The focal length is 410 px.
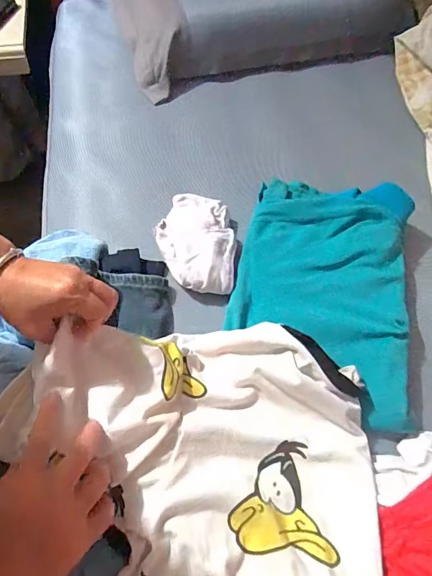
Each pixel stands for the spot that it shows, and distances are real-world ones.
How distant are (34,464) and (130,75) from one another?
2.118 feet

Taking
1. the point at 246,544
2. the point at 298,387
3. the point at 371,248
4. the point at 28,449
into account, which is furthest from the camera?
the point at 371,248

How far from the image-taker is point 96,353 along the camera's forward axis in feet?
1.339

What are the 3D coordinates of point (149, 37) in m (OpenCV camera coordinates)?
(-0.123, -0.463, 0.691)

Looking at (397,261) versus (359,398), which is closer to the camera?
(359,398)

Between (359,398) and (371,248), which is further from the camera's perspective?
(371,248)

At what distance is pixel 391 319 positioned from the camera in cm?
52.0

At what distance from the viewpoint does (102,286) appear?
381mm

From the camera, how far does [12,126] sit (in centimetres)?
100.5

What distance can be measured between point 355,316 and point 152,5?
67.9 centimetres

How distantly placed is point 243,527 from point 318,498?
8.1 cm

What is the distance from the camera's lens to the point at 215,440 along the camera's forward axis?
0.433 m

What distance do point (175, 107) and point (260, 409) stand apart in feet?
1.744

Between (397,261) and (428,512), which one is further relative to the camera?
(397,261)

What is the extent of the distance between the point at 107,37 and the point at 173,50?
0.190 meters

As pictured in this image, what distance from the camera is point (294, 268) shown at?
54.9cm

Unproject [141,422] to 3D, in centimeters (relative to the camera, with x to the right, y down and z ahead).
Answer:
(-7.3, 12.4, 39.5)

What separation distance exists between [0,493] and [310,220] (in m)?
0.472

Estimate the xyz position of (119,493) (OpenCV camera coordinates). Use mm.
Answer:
(-93, 188, 394)

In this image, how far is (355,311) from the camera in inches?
20.61

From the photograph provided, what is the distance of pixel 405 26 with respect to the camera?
733 millimetres

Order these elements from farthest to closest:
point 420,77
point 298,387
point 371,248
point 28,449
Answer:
point 420,77, point 371,248, point 298,387, point 28,449

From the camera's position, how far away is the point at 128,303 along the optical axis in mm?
498
